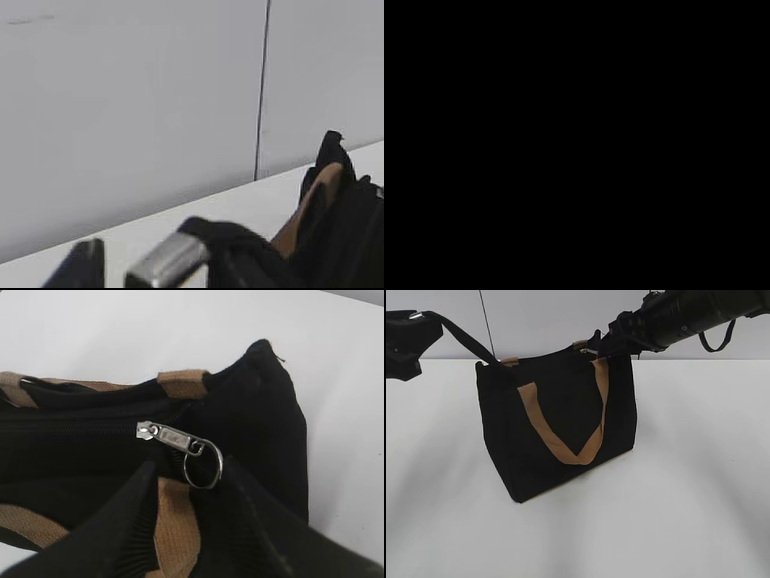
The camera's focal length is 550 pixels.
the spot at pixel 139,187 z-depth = 22.4 in.
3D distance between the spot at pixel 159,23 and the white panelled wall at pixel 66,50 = 3.6 in.
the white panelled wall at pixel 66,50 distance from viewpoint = 18.3 in.
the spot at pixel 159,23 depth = 19.7 in.
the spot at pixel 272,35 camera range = 22.7 in.
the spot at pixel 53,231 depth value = 21.0 in.
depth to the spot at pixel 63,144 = 19.7 in.
